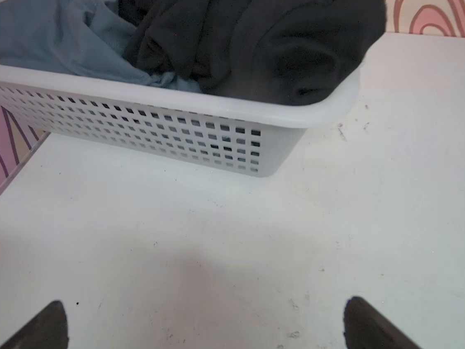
In the end effector frame, the vertical misalignment between the approach axis and the grey t-shirt at pixel x=60, y=33 is seven centimetres up.
The side of the gripper that the grey t-shirt at pixel x=60, y=33 is on is the left.
Along where the gripper points, the separation between its tips and the grey t-shirt at pixel x=60, y=33 is twenty-one centimetres.
